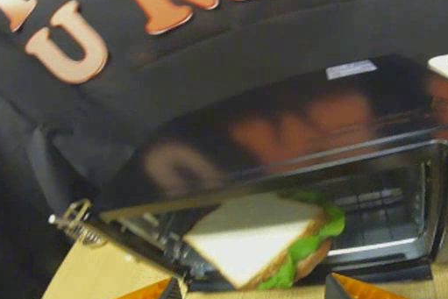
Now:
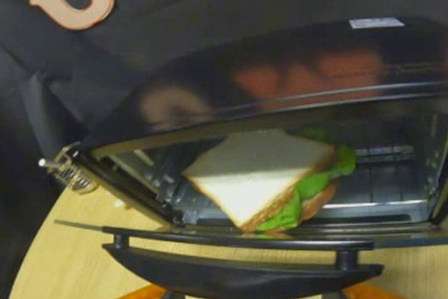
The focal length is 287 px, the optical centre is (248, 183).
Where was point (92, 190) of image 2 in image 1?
[102, 245]
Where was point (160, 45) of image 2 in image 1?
[155, 98]
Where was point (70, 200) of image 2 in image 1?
[82, 252]
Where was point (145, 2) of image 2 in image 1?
[136, 54]
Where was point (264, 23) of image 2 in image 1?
[251, 70]
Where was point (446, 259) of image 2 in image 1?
out of view
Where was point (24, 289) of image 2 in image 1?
out of view
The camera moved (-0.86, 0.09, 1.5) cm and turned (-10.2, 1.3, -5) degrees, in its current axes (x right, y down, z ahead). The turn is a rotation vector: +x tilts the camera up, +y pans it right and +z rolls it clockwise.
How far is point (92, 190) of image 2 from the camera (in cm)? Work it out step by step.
In image 1: (102, 245)
Lens distortion: too large to triangulate
Depth ≈ 60.5 cm
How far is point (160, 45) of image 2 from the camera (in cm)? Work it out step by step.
In image 1: (155, 98)
Lens distortion: too large to triangulate
Depth ≈ 57.6 cm
